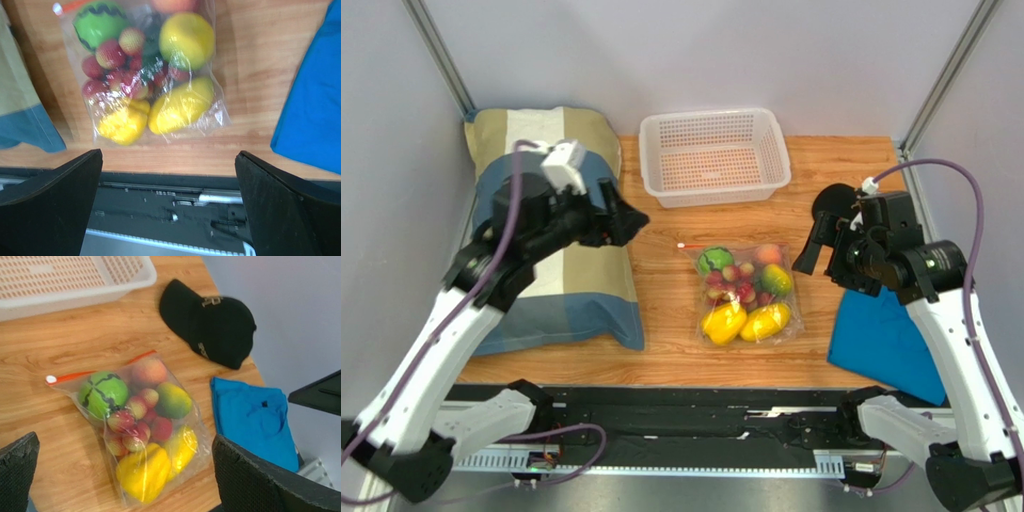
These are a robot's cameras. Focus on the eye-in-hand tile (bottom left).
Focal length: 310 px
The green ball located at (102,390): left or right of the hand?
left

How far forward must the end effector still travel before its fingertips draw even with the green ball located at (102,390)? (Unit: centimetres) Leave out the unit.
23.4

